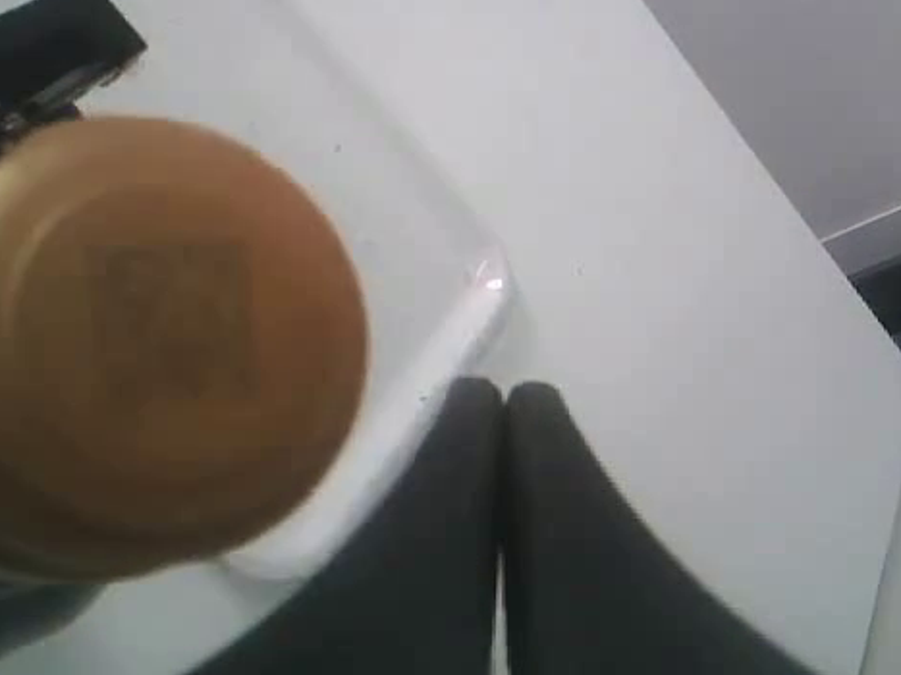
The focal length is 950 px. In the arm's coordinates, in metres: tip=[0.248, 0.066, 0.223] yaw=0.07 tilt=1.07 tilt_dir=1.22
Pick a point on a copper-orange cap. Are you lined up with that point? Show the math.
Copper-orange cap: pixel (218, 390)
Spot straight below the gripper: (5, 660)
Error right in the image ≈ -0.039 m, after correcting for the viewing angle (in raw pixels, the point is right of the landing spot)
Error up in the image ≈ -0.002 m
Image right, in the arm's axes = (cos(yaw), sin(yaw)) = (cos(0.07), sin(0.07)) = (0.998, 0.070)
Image up, in the arm's axes = (-sin(yaw), cos(yaw)) = (-0.070, 0.998)
Move = error right · image right + error up · image up = -0.039 · (0.998, 0.070) + (-0.002) · (-0.070, 0.998) = (-0.039, -0.005) m
New position = tip + move = (0.248, 0.066) + (-0.039, -0.005) = (0.209, 0.061) m
Length of the move = √((-0.039)² + (-0.005)²) = 0.039 m
Lined up (within 0.02 m)? 0.039 ≥ 0.02, so no
